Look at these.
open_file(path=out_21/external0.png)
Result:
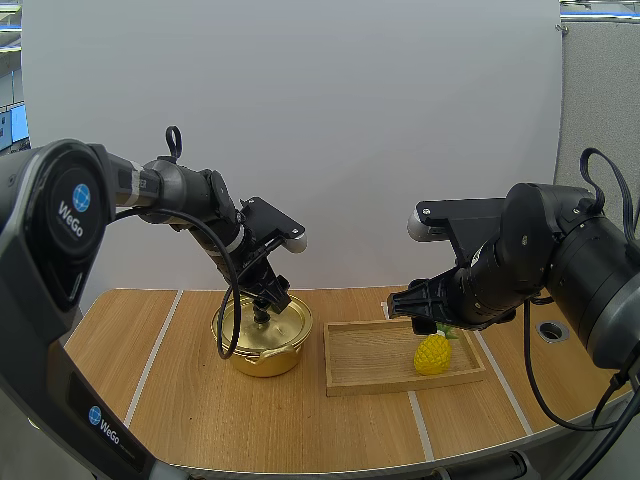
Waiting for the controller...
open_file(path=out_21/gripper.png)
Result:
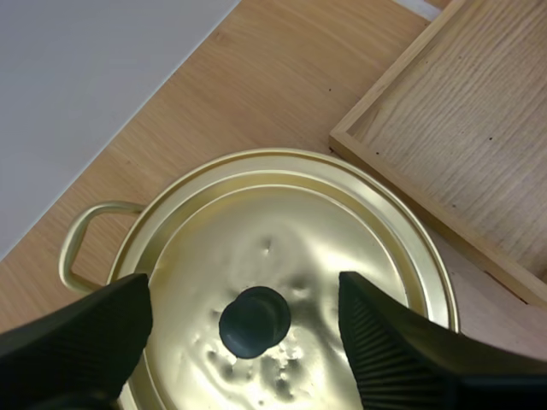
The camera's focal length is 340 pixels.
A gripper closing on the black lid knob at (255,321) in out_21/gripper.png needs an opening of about 3.3 cm.
